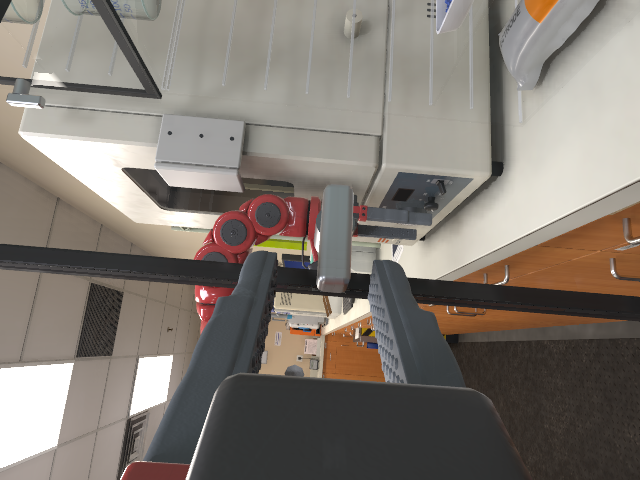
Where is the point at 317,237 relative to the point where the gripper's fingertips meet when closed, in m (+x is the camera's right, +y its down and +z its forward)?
(-0.002, -0.015, 0.014)

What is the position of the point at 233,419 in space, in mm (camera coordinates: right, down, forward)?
(-8, 17, 42)

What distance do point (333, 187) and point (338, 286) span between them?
0.04 m

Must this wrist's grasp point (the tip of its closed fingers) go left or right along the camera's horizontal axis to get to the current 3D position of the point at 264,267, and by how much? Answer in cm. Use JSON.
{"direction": "left", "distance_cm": 2.1}

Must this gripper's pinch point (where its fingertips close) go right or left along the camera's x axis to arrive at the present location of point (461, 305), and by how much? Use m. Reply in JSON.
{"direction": "right", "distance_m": 0.062}

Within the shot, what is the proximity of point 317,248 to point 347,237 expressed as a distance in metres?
0.03

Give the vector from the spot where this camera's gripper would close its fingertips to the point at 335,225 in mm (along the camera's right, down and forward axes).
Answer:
(4, -19, -5)

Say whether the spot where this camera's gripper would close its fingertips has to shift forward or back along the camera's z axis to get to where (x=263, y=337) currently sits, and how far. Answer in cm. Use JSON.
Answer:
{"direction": "back", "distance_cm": 4.4}

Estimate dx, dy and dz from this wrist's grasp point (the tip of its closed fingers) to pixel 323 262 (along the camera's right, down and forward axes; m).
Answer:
(0.000, -0.005, -0.010)

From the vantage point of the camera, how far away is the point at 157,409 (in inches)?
175.53

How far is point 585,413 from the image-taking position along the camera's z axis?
2000 mm

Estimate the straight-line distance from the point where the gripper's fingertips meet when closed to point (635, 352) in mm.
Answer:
2053

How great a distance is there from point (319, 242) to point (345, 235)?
0.041 ft

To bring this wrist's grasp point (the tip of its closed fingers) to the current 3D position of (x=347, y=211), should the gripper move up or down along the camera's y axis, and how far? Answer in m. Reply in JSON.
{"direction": "up", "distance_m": 0.025}

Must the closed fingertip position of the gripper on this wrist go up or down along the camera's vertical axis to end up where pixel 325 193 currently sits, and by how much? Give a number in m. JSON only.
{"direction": "up", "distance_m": 0.032}

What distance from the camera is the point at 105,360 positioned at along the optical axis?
3163 millimetres

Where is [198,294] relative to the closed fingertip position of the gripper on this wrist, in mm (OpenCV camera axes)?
(-188, 70, 500)

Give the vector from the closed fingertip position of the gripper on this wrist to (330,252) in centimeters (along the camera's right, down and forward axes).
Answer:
(0.2, -0.9, -0.9)

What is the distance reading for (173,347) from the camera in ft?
15.87

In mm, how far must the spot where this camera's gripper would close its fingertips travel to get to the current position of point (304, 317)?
5008
